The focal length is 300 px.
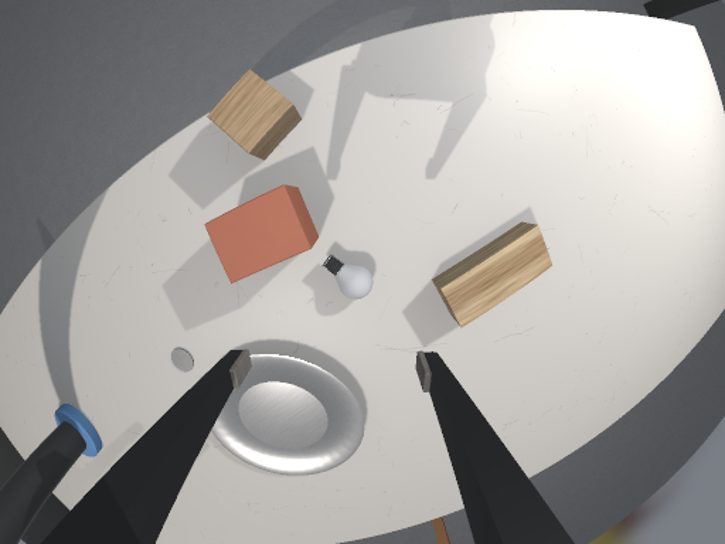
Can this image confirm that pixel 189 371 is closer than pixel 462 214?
No

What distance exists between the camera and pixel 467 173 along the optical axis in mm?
221

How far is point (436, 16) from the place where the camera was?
2.337ft

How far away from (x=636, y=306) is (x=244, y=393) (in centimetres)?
45.4

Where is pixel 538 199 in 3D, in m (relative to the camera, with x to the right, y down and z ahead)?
(0.153, -0.063, 0.229)

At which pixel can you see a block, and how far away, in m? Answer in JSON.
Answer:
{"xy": [262, 233], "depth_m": 0.170}

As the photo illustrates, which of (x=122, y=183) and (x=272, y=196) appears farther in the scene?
(x=122, y=183)

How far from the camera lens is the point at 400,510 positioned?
0.319m

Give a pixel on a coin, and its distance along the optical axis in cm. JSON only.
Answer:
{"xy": [181, 359], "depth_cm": 24.5}

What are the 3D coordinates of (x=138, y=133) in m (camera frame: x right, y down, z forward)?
(-0.750, -0.461, 0.747)

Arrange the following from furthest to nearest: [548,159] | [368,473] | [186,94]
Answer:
[186,94], [368,473], [548,159]

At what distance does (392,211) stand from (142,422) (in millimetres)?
369

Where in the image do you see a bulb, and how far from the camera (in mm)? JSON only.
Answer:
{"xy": [350, 278], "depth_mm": 213}

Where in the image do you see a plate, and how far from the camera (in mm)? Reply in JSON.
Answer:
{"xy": [290, 418], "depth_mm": 263}

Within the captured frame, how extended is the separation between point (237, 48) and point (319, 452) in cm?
104.0

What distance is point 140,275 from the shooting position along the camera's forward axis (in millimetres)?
226

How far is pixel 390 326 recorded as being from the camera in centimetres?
24.9

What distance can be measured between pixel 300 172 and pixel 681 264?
19.81 inches

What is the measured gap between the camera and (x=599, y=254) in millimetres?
245

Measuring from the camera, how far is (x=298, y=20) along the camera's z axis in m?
0.699

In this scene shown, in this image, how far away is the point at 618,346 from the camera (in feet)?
0.909
